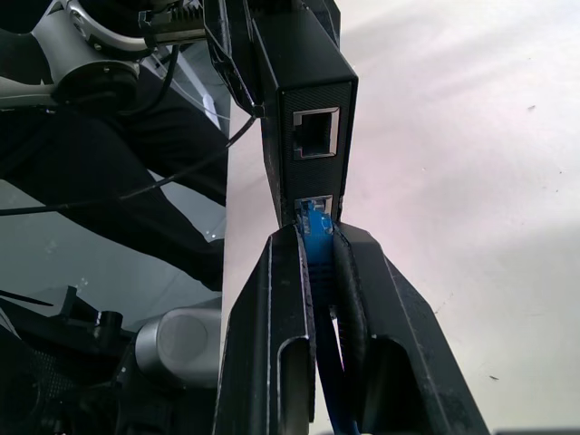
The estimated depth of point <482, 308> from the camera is 173 millimeters.
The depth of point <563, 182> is 187 millimeters.
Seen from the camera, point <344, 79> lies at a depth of 75 millimeters.
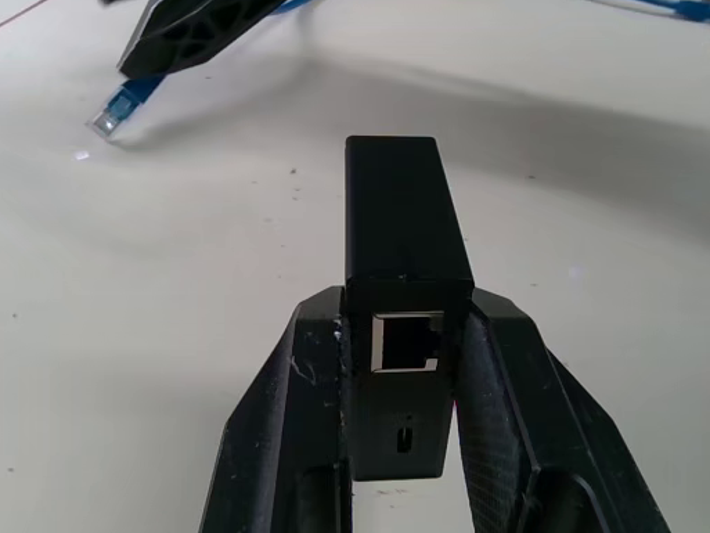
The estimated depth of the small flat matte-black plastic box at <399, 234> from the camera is 90 millimeters.
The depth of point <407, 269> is 83 millimeters.
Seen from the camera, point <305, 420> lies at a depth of 65 millimeters.
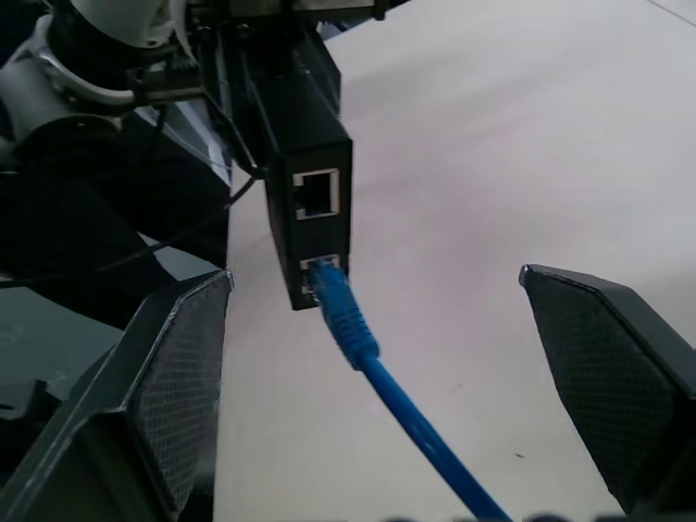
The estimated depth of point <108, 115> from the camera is 249 millimeters.
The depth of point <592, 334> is 75 millimeters.
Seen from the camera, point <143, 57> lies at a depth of 227 millimeters.
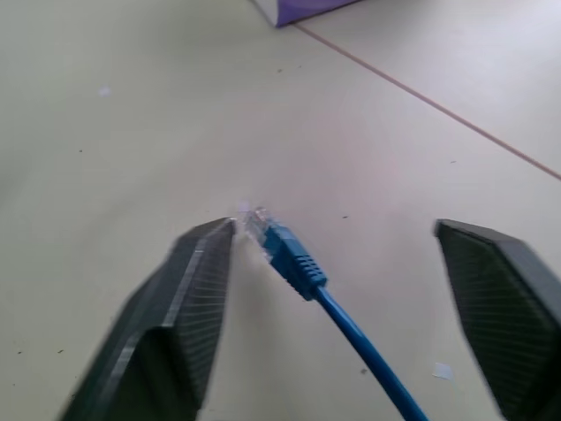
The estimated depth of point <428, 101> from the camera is 167 millimeters.
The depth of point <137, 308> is 60 millimeters.
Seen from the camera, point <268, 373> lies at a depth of 90 millimeters.
